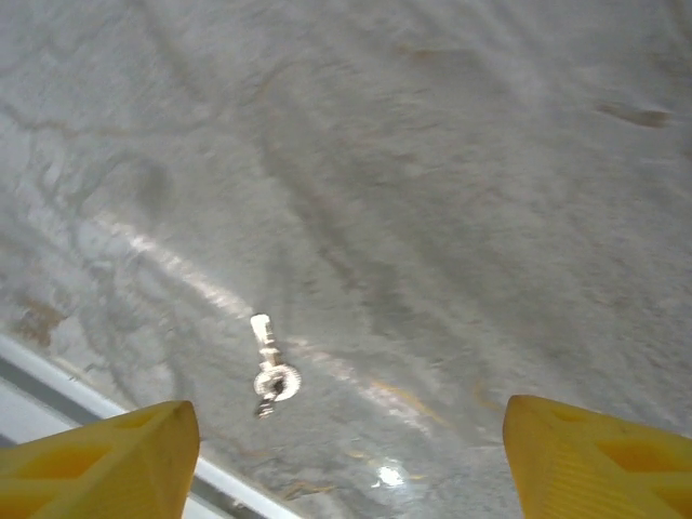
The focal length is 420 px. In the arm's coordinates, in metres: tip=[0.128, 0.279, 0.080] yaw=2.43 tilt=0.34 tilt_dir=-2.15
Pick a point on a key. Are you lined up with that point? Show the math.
Key: pixel (268, 366)
Where the gripper would land: (359, 335)
Offset right in the picture ≈ -0.035 m
Offset up in the picture ≈ -0.012 m
Picture right, in the arm's axes = (cos(yaw), sin(yaw)) = (cos(2.43), sin(2.43)) = (-0.757, 0.653)
Picture up, in the arm's axes = (-sin(yaw), cos(yaw)) = (-0.653, -0.757)
Move = offset right × picture right + offset up × picture up = -0.035 × (-0.757, 0.653) + (-0.012) × (-0.653, -0.757) = (0.034, -0.014) m
New position = tip + move = (0.128, 0.279) + (0.034, -0.014) = (0.162, 0.265) m
Length of the move = √(0.034² + (-0.014)²) = 0.037 m
Lined up (within 0.02 m)? 0.037 ≥ 0.02, so no
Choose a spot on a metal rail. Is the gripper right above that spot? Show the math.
Metal rail: pixel (65, 384)
Where the gripper would land: (359, 335)
Offset right in the picture ≈ -0.117 m
Offset up in the picture ≈ -0.019 m
Picture right, in the arm's axes = (cos(yaw), sin(yaw)) = (cos(2.43), sin(2.43)) = (-0.757, 0.653)
Picture up, in the arm's axes = (-sin(yaw), cos(yaw)) = (-0.653, -0.757)
Move = offset right × picture right + offset up × picture up = -0.117 × (-0.757, 0.653) + (-0.019) × (-0.653, -0.757) = (0.101, -0.062) m
New position = tip + move = (0.128, 0.279) + (0.101, -0.062) = (0.229, 0.217) m
Length of the move = √(0.101² + (-0.062)²) = 0.119 m
Lined up (within 0.02 m)? 0.119 ≥ 0.02, so no
